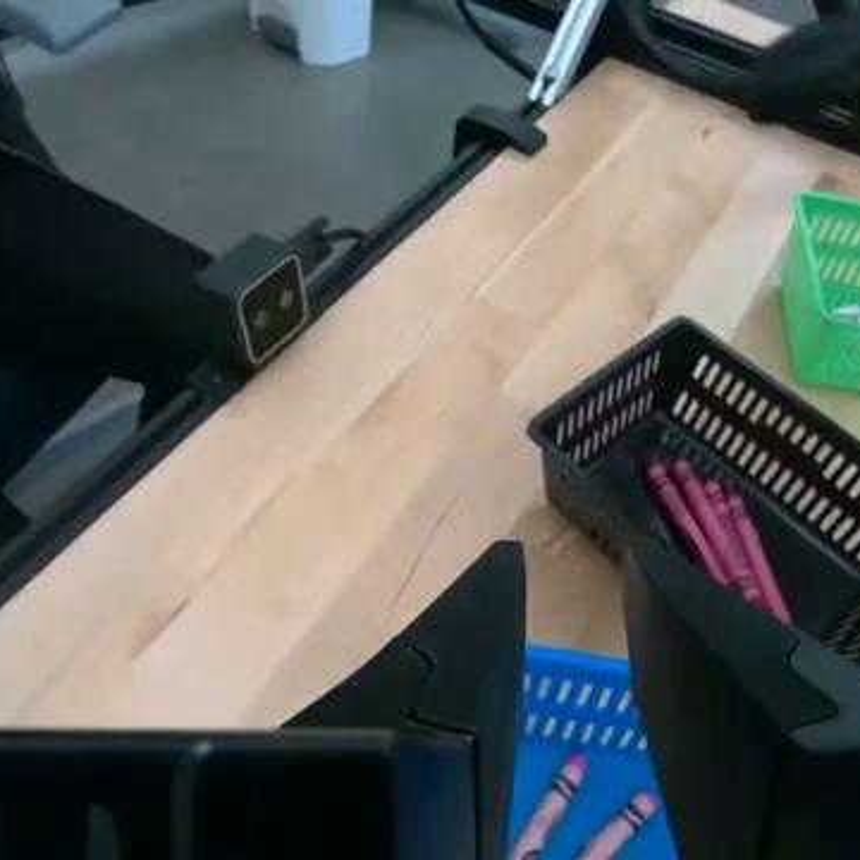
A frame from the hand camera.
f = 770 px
What sign is the pink crayon located at (665, 488)'s horizontal offset from centre if rightward counts as positive, positive or negative?
(A) positive (B) negative
A

If I crop the image to keep only what lies right of the gripper, will the pink crayon located at (665, 488) still be in the crop?
(A) yes (B) no
A

